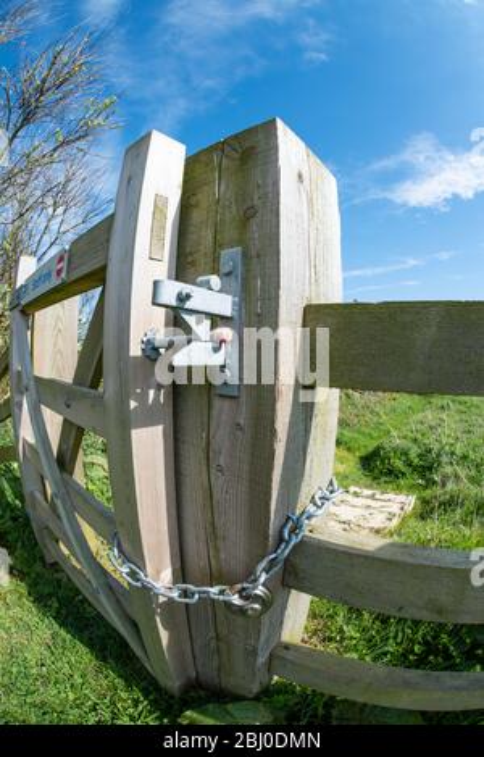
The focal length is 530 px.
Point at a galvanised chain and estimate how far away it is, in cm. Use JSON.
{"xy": [254, 583], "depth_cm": 102.7}
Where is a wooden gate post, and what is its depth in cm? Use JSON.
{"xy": [262, 420], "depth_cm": 99.8}
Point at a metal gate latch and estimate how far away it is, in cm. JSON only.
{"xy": [200, 322], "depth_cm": 96.6}
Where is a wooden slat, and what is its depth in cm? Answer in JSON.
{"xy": [147, 399], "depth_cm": 107.1}
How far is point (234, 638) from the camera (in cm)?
115.3
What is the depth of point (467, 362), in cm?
86.1
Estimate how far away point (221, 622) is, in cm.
117.1
